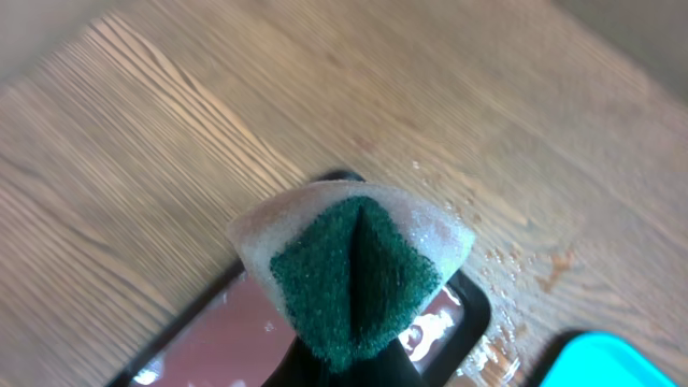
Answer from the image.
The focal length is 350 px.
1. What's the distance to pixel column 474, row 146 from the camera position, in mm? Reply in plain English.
365 mm from the camera.
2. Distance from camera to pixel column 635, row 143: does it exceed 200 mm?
yep
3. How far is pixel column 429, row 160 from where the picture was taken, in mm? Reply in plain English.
Approximately 355 mm.
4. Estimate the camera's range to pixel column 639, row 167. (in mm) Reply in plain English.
It's 380 mm away.
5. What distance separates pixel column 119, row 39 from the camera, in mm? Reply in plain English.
Approximately 352 mm.
